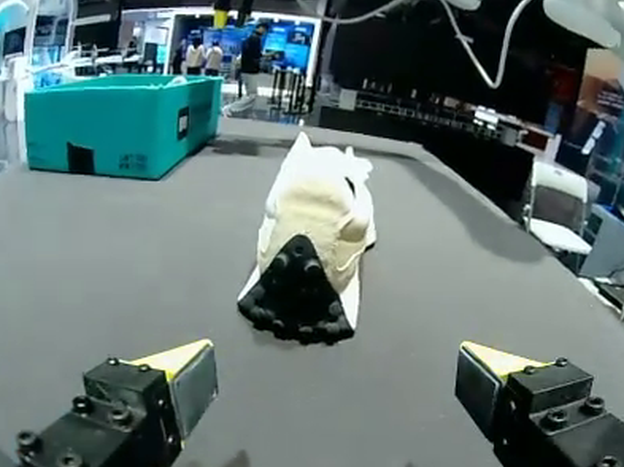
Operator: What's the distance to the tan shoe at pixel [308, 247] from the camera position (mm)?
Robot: approximately 206 mm
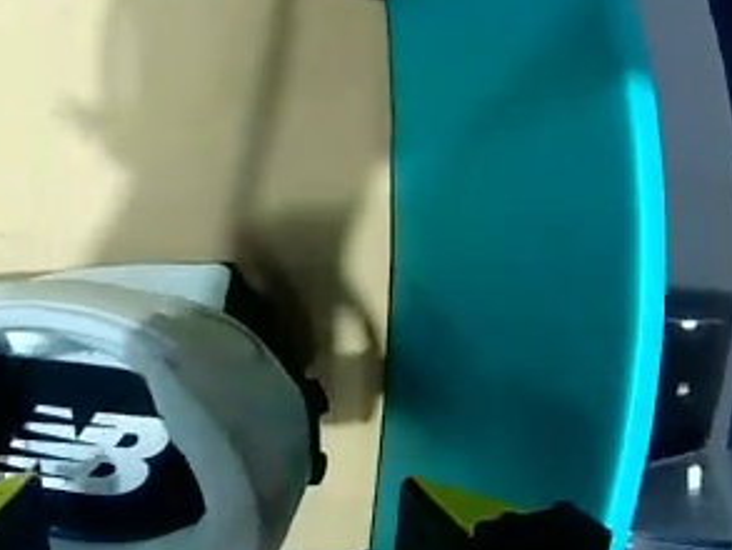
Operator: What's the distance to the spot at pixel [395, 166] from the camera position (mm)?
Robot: approximately 219 mm
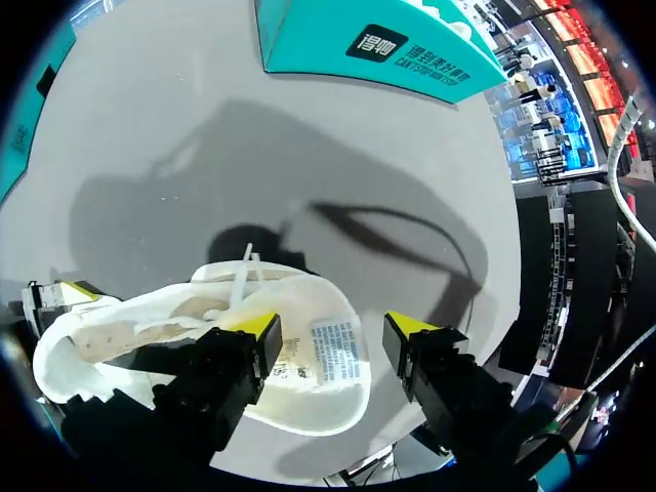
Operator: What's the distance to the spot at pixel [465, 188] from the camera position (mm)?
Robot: approximately 326 mm
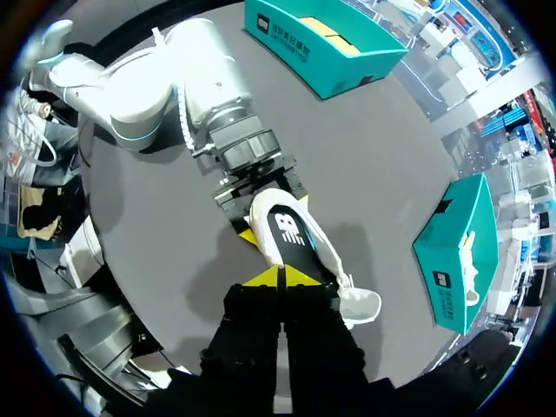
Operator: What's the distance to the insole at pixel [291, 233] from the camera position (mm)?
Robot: approximately 282 mm
